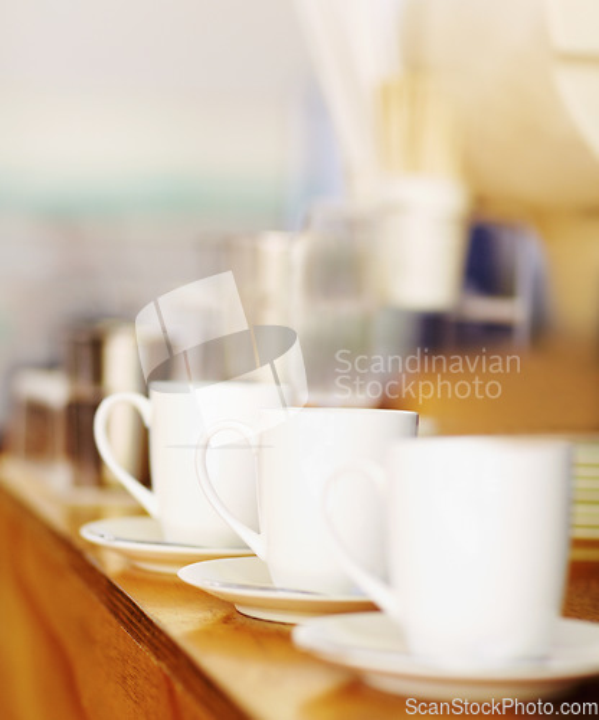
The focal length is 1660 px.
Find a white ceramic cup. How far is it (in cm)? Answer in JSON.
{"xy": [470, 546], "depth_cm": 78.3}
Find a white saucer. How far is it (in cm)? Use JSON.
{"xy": [262, 592], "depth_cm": 88.8}
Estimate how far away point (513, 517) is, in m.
0.781
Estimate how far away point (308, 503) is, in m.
0.905
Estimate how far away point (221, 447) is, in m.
1.010
